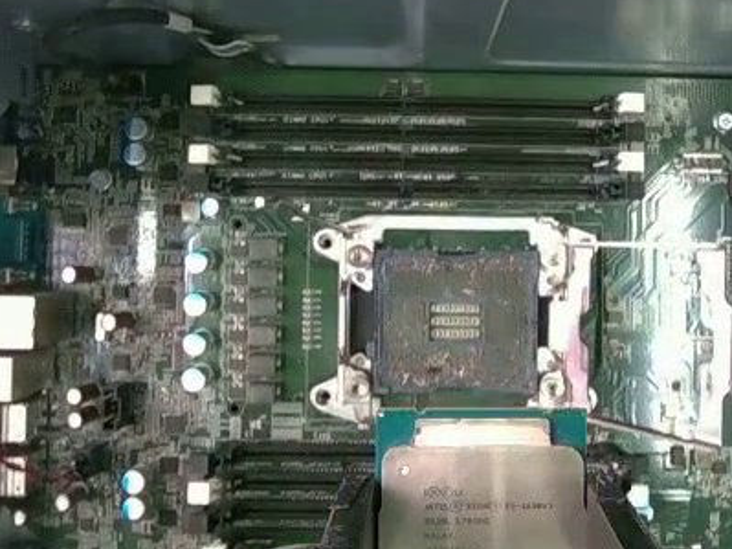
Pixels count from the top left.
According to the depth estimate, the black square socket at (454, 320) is 26.3 centimetres from the camera.
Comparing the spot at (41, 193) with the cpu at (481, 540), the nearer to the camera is the cpu at (481, 540).
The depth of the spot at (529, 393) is 25.8 centimetres.
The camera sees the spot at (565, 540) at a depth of 15.1 centimetres.
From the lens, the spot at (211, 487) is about 25.8 centimetres away.
